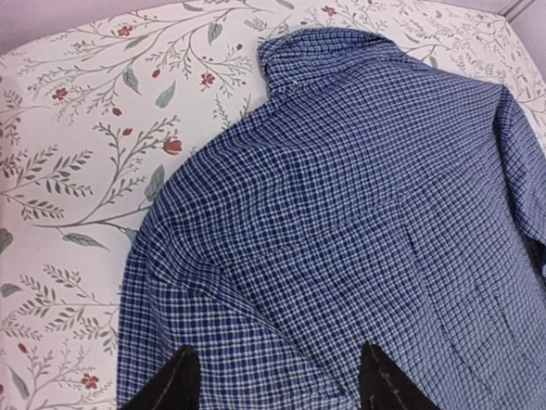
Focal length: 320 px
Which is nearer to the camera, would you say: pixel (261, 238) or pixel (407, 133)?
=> pixel (261, 238)
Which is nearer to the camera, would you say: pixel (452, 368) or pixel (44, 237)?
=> pixel (44, 237)
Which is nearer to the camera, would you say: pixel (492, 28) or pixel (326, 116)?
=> pixel (326, 116)
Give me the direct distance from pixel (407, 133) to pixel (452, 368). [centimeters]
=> approximately 24.7 cm
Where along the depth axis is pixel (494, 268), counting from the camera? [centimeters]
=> approximately 29.5 cm
